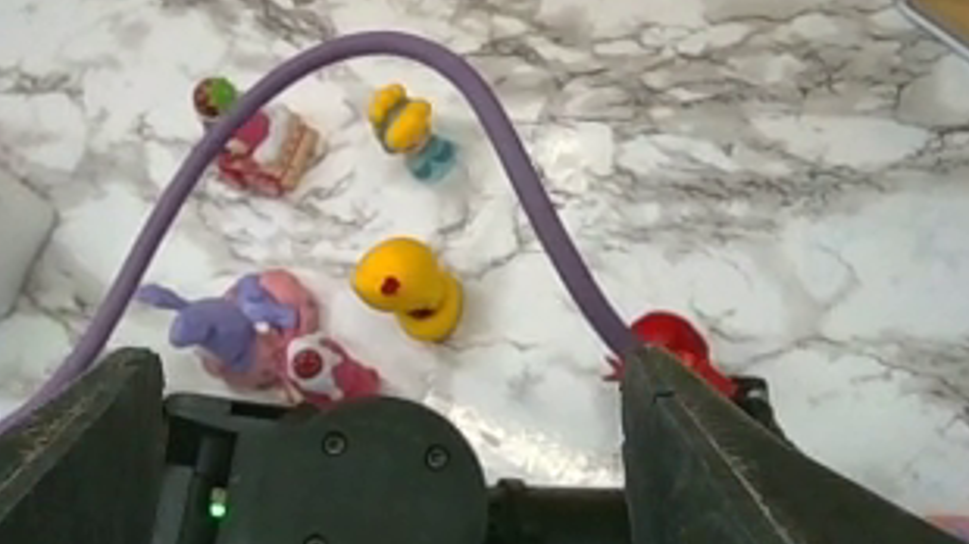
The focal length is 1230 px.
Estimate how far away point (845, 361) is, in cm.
49.1
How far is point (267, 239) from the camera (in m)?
0.66
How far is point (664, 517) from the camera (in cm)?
11.7
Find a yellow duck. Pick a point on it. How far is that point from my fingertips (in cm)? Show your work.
Where the fingertips would meet: pixel (389, 373), depth ~ 14.9 cm
Yellow duck: pixel (401, 279), depth ~ 54.2 cm
Forward = object depth - fingertip depth = 54.2 - 14.9 = 39.3 cm
Right of the fingertips ~ -1.1 cm
Down from the fingertips ~ 1.1 cm
Straight-line distance = sqrt(forward**2 + right**2 + down**2) = sqrt(39.3**2 + (-1.1)**2 + 1.1**2) = 39.3 cm
